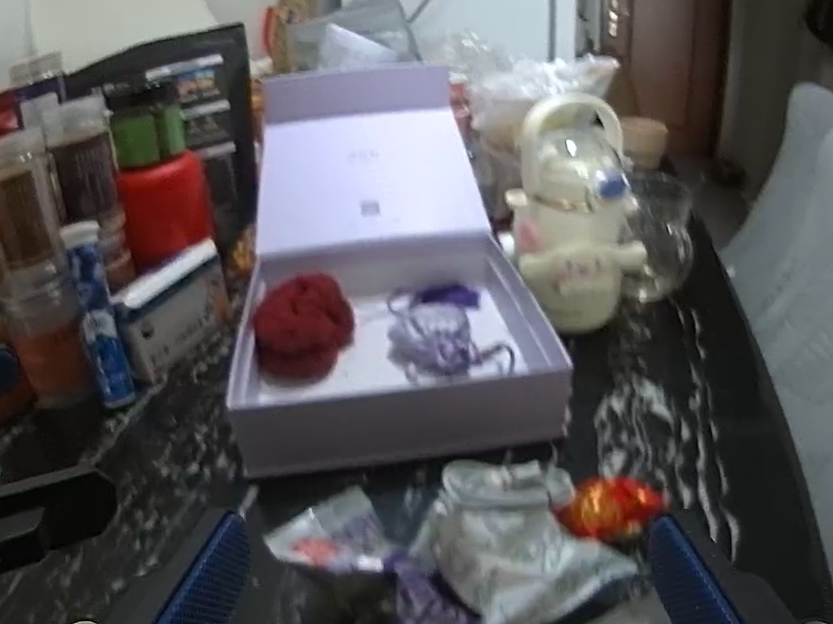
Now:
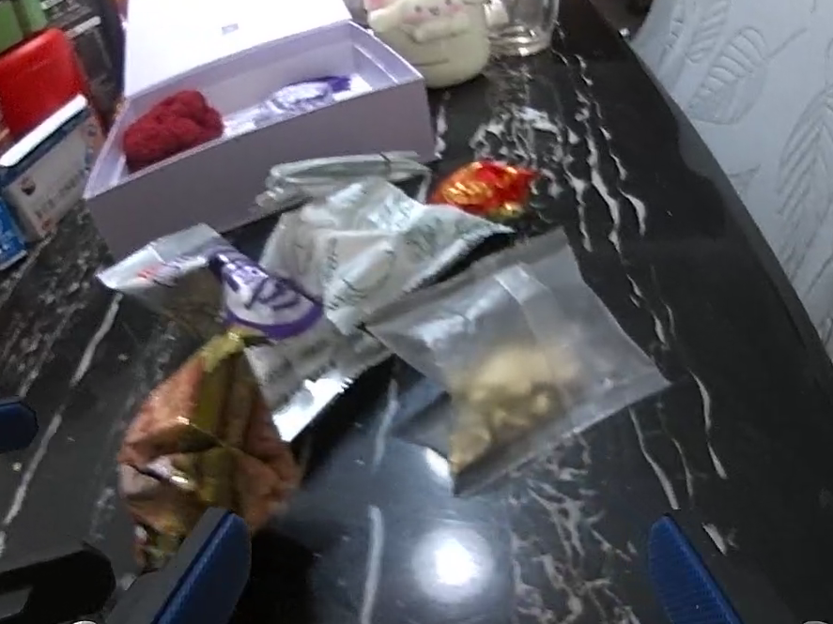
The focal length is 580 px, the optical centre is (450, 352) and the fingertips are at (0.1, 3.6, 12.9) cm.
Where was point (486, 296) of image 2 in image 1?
out of view
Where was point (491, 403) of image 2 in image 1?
out of view
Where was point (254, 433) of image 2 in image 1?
out of view
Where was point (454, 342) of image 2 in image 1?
out of view
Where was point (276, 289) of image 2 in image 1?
[442, 607]
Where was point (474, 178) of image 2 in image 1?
[608, 498]
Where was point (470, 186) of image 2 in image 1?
[605, 507]
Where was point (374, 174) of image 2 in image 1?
[537, 506]
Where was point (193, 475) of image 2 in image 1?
out of view
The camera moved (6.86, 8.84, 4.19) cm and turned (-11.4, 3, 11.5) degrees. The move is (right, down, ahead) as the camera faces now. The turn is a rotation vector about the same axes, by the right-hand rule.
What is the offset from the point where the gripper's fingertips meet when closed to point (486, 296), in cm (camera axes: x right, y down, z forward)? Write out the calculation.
Same point in image 1: out of view, so can't triangulate
Depth ≈ 20.9 cm
Right of the camera = (x − centre x) × depth / focal length = (486 − 450) × 20.9 / 580 = 1.3 cm
Down from the camera = (y − centre y) × depth / focal length = (296 − 352) × 20.9 / 580 = -2.0 cm
Offset = (right, down, depth) − fingertips = (1.3, -2.0, 20.9) − (0.1, 3.6, 12.9) = (1.2, -5.6, 8.0) cm
Is that point where the fingertips would close? no
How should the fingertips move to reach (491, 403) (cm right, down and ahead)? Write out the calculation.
Same point in image 1: out of view, so can't triangulate
Depth ≈ 20.1 cm
Right of the camera = (x − centre x) × depth / focal length = (491 − 450) × 20.1 / 580 = 1.4 cm
Down from the camera = (y − centre y) × depth / focal length = (403 − 352) × 20.1 / 580 = 1.8 cm
Offset = (right, down, depth) − fingertips = (1.4, 1.8, 20.1) − (0.1, 3.6, 12.9) = (1.3, -1.8, 7.2) cm
Is that point where the fingertips would close? no
